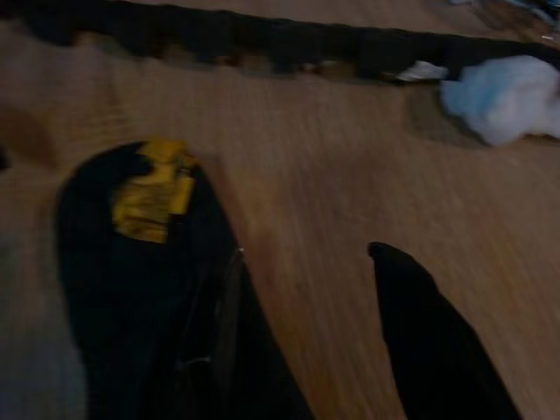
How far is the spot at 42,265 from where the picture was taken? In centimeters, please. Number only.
16.4

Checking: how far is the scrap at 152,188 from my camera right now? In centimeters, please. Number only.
16.0

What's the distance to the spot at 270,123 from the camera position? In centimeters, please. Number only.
22.2

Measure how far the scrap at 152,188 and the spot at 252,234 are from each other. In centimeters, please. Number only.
5.3

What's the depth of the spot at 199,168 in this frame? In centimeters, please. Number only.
17.6

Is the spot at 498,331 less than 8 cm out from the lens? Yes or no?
no

